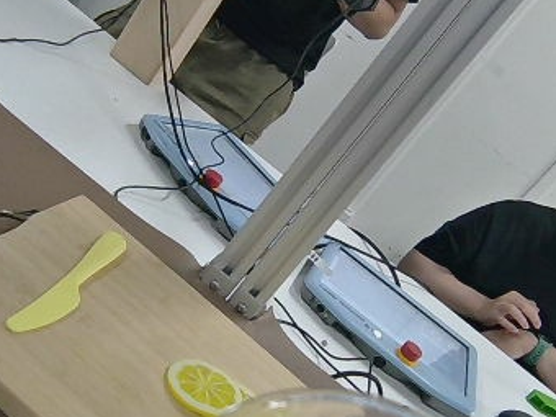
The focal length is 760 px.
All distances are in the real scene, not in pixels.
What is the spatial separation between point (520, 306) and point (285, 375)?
1014 millimetres

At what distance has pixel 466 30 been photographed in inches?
23.55

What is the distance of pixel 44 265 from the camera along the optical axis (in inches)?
22.03

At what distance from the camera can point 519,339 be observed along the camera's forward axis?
150.3cm

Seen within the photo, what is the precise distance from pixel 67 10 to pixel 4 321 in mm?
1030

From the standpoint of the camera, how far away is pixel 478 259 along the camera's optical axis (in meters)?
1.654

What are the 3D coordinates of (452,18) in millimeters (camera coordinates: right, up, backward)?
(136, 149, -598)

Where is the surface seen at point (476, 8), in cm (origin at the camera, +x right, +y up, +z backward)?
(15.4, 15.4, -59.2)

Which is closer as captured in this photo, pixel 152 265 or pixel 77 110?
pixel 152 265

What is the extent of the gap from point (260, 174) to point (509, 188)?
1.509m

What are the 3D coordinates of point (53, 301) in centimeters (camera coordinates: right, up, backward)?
(-15.9, -6.6, -52.8)

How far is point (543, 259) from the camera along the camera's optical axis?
1616 millimetres

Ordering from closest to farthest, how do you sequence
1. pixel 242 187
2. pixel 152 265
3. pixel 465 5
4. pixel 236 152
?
pixel 465 5
pixel 152 265
pixel 242 187
pixel 236 152

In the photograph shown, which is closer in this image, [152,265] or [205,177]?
[152,265]

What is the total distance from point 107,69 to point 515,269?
3.085ft

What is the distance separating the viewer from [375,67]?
2.040ft

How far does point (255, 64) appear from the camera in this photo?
1.668 m

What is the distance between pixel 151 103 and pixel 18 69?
26.4 centimetres

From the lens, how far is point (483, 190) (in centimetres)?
255.4

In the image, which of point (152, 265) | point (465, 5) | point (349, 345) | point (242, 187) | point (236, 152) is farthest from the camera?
point (236, 152)

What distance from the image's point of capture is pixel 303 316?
102.0cm

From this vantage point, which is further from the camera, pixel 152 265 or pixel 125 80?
pixel 125 80

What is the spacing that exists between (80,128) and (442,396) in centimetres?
62.1
